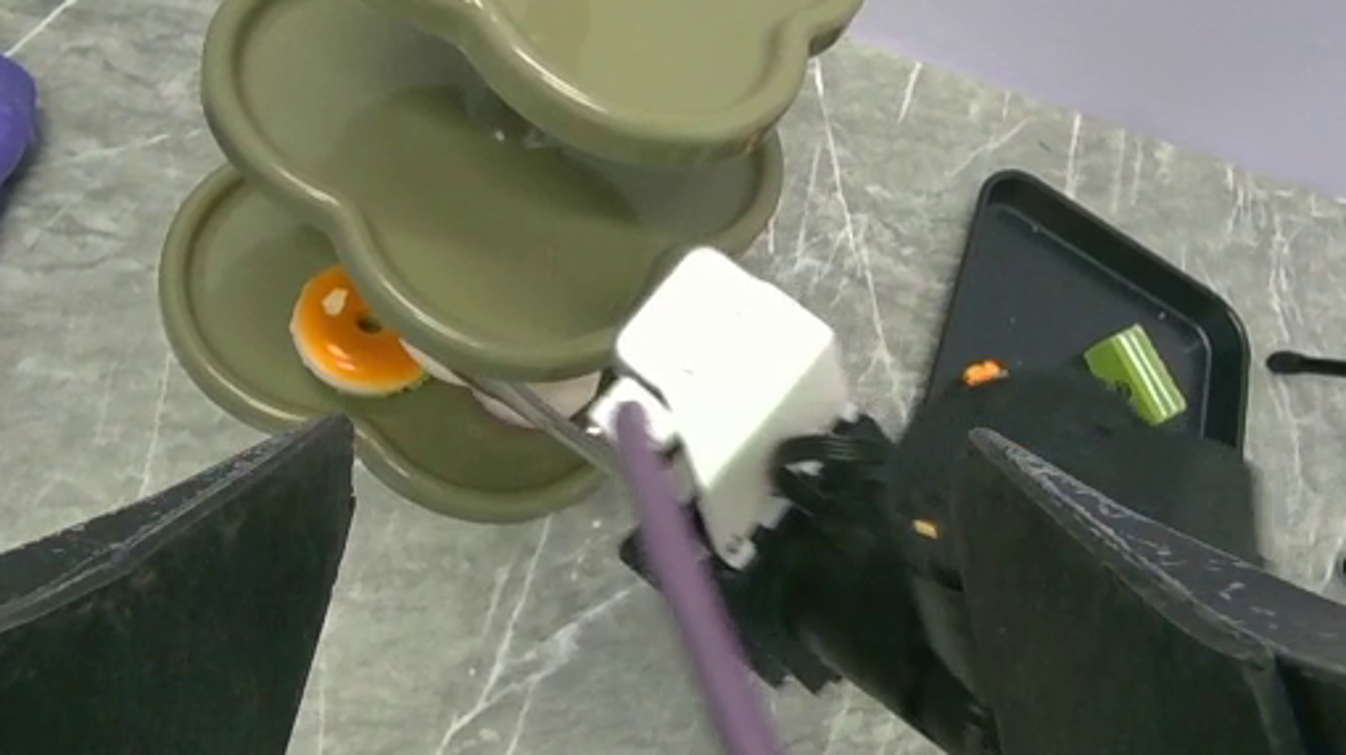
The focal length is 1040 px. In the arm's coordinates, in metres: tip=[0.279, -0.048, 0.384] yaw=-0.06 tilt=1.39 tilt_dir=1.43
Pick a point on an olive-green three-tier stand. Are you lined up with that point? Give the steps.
Olive-green three-tier stand: at (521, 72)
Going straight down, the gripper lands at: (345, 726)
Gap right in the picture ~ -0.008 m (measured in the arm's xy plane; from this camera angle, the point appears right of the landing spot)
Gap up in the picture ~ 0.145 m
Picture right, in the arm's axes = (cos(yaw), sin(yaw)) = (cos(-0.06), sin(-0.06)) = (0.998, -0.060)
Picture up, in the arm's axes = (-sin(yaw), cos(yaw)) = (0.060, 0.998)
Move = gap right * picture right + gap up * picture up = -0.008 * (0.998, -0.060) + 0.145 * (0.060, 0.998) = (0.001, 0.145) m
Target = tip + move = (0.279, -0.048) + (0.001, 0.145) = (0.280, 0.097) m
Length of the move = sqrt(0.001**2 + 0.145**2) = 0.145 m
Lined up (within 0.02 m)? 0.145 >= 0.02, so no
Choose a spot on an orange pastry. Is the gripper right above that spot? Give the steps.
Orange pastry: at (352, 355)
Going straight down, the gripper lands at: (345, 726)
Gap right in the picture ~ -0.028 m
Gap up in the picture ~ 0.158 m
Picture right, in the arm's axes = (cos(yaw), sin(yaw)) = (cos(-0.06), sin(-0.06)) = (0.998, -0.060)
Picture up, in the arm's axes = (-sin(yaw), cos(yaw)) = (0.060, 0.998)
Move = gap right * picture right + gap up * picture up = -0.028 * (0.998, -0.060) + 0.158 * (0.060, 0.998) = (-0.018, 0.159) m
Target = tip + move = (0.279, -0.048) + (-0.018, 0.159) = (0.261, 0.111) m
Length of the move = sqrt((-0.018)**2 + 0.159**2) = 0.160 m
Lined up (within 0.02 m)? 0.160 >= 0.02, so no
